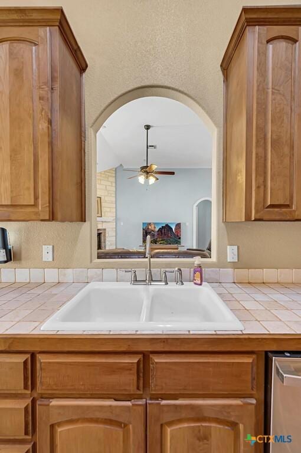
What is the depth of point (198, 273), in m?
1.453
